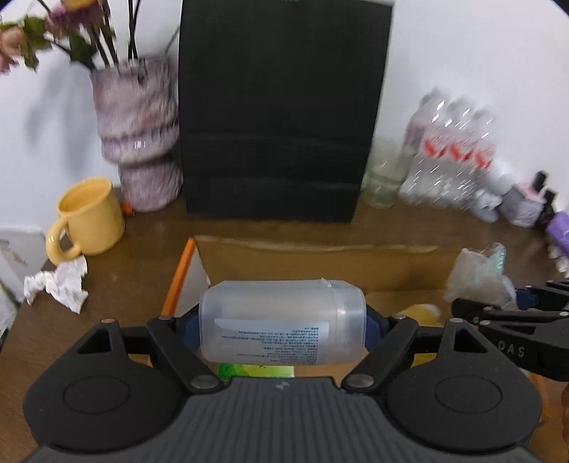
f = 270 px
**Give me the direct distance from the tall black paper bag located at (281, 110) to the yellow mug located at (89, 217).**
0.286 m

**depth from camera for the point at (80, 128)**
0.391 m

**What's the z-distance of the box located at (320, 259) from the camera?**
0.268 m

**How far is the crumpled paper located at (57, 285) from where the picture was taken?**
0.247 m

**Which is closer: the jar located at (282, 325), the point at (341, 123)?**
The jar located at (282, 325)

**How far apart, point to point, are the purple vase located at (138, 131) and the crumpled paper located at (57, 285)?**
0.232 m

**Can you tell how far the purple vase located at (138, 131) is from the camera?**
0.300 m

